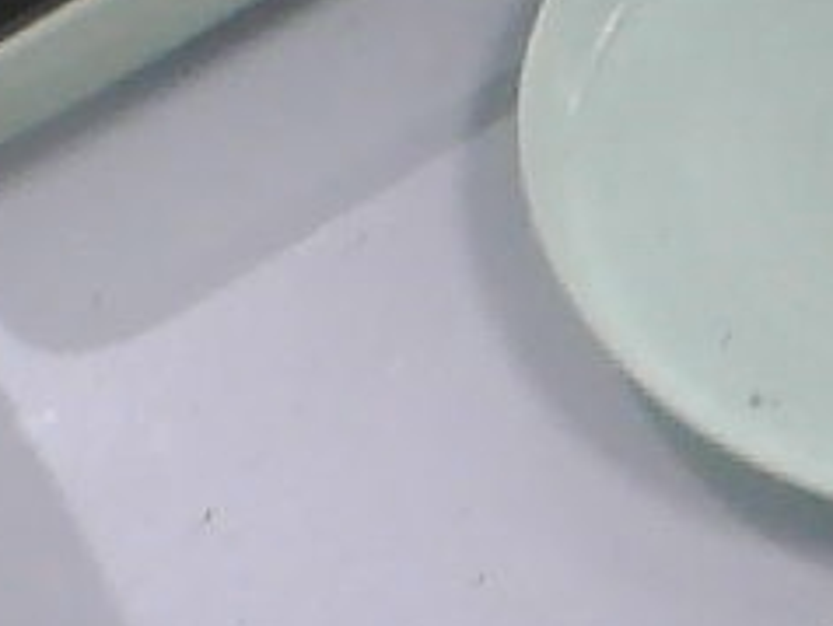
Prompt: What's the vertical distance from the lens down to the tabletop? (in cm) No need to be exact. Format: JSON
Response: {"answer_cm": 34}

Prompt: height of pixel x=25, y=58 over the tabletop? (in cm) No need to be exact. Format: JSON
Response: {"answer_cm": 5}

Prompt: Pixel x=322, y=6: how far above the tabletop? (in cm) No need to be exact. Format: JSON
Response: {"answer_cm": 0}

